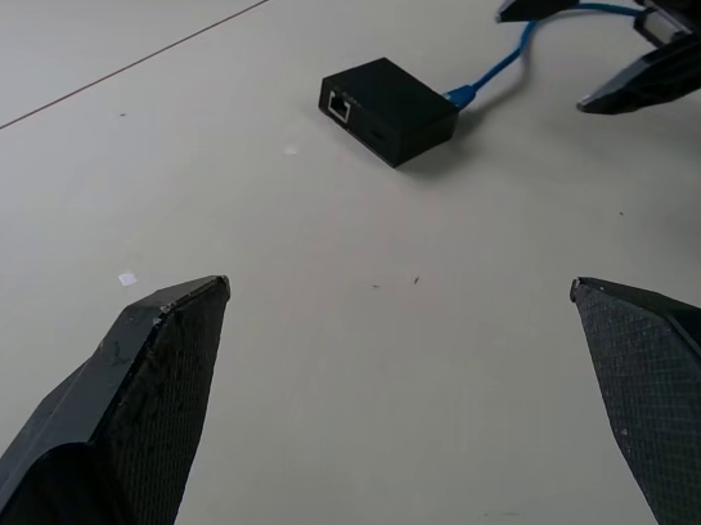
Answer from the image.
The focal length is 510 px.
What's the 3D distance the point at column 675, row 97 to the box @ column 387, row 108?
Roughly 13.6 centimetres.
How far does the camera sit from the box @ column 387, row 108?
Roughly 25.2 centimetres.
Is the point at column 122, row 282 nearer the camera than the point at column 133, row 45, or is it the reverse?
The point at column 122, row 282.
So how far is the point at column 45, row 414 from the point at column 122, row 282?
Roughly 13.0 centimetres.
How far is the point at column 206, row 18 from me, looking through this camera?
Roughly 30.2 centimetres.
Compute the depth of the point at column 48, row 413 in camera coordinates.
Roughly 6.1 centimetres.
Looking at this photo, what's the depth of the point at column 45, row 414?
Roughly 6.1 centimetres.
